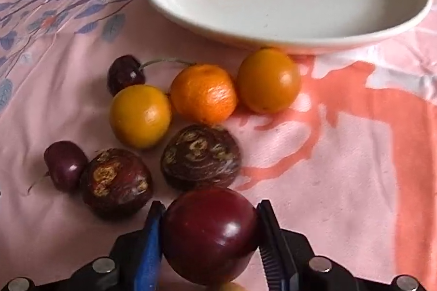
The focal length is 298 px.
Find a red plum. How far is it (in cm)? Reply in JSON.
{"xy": [209, 235], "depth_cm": 9.9}
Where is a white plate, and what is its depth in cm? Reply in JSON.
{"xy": [401, 22], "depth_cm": 16.0}
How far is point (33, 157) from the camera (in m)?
0.19
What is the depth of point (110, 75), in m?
0.19
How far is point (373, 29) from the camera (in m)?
0.19
